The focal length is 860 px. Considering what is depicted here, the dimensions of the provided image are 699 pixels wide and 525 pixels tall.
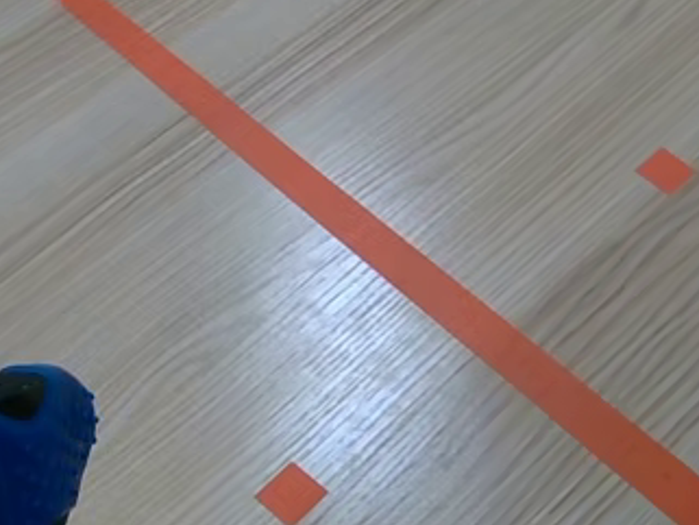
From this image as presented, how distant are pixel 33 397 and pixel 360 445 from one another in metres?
0.236

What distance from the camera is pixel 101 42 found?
1.584 ft

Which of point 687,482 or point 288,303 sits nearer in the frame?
point 687,482

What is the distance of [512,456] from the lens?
313 millimetres

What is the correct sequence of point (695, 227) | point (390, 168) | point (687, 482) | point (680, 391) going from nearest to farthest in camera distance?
point (687, 482) → point (680, 391) → point (695, 227) → point (390, 168)

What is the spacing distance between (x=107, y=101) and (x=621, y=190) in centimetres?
26.0

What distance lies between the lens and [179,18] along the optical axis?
1.595 feet

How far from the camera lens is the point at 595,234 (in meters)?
0.368

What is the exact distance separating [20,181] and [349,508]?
24.0cm

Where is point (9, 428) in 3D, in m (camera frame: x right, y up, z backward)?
(-0.037, -0.018, -0.091)

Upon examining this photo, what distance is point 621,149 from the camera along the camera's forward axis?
1.293 feet

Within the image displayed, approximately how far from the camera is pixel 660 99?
1.342ft

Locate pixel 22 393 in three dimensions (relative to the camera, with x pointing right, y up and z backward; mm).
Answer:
(-37, -15, -96)

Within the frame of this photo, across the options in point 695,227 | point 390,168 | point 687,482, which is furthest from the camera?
point 390,168

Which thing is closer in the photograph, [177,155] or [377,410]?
[377,410]

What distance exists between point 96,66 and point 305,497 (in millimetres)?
275

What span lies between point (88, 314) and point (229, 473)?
10.5 cm

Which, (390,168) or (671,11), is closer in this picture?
(390,168)

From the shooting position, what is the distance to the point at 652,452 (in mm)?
307

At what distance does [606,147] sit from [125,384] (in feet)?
0.778

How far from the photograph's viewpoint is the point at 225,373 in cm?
34.9

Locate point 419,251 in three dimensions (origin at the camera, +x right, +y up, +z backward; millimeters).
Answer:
(30, 4, -374)

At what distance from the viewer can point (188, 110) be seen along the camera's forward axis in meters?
0.443
